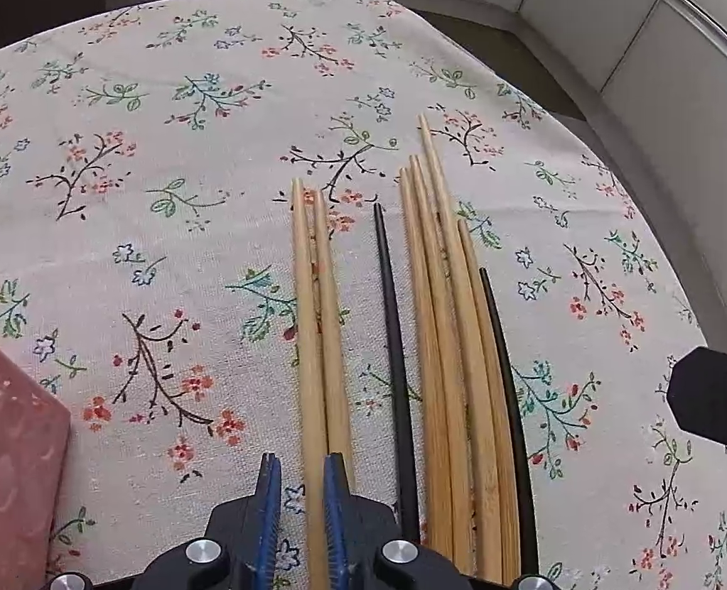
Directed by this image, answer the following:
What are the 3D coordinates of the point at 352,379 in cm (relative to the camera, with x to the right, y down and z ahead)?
(-0.3, 2.8, 14.6)

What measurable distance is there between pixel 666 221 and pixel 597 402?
726 millimetres

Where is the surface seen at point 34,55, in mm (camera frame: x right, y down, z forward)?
(-209, -177, 202)

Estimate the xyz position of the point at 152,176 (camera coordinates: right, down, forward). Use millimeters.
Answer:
(-90, -55, 173)

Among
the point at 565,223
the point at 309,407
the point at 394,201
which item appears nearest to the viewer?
the point at 309,407

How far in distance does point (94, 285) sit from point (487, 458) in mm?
154

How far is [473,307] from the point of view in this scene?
169 mm

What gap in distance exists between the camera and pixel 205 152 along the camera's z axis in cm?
18.5

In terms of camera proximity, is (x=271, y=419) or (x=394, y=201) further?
(x=394, y=201)

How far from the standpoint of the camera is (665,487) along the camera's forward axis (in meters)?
0.154

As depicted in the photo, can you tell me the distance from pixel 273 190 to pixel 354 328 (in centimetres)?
7.1

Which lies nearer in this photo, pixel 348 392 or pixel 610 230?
pixel 348 392

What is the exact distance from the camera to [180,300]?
0.480 feet

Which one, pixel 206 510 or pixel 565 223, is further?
pixel 565 223

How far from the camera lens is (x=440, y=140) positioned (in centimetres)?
22.8

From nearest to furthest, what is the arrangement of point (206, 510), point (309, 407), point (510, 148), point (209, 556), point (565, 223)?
point (209, 556), point (206, 510), point (309, 407), point (565, 223), point (510, 148)

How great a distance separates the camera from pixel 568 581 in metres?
0.125

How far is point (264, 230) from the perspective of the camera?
0.170 metres

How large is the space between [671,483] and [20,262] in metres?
0.305

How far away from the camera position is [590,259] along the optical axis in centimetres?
20.9

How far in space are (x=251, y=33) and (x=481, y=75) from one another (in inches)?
5.96

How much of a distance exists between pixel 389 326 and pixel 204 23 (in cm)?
23.0

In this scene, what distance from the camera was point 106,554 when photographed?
98 mm
